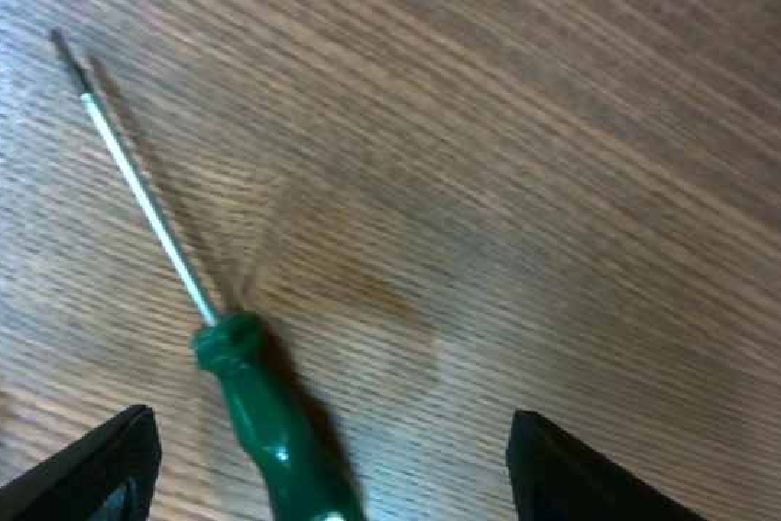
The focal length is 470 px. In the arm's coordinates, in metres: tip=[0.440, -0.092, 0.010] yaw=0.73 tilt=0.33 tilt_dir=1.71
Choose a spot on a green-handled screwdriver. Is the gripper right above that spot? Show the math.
Green-handled screwdriver: at (310, 486)
Spot straight below the gripper: (316, 387)
Error right in the image ≈ -0.003 m
Error up in the image ≈ -0.019 m
Image right, in the arm's axes = (cos(yaw), sin(yaw)) = (cos(0.73), sin(0.73)) = (0.745, 0.667)
Image up, in the arm's axes = (-sin(yaw), cos(yaw)) = (-0.667, 0.745)
Move = error right × image right + error up × image up = -0.003 × (0.745, 0.667) + (-0.019) × (-0.667, 0.745) = (0.010, -0.016) m
Goal = tip + move = (0.440, -0.092) + (0.010, -0.016) = (0.450, -0.108) m
Distance to move = √(0.010² + (-0.016)²) = 0.019 m
Lined up (within 0.02 m)? 0.019 < 0.02, so yes
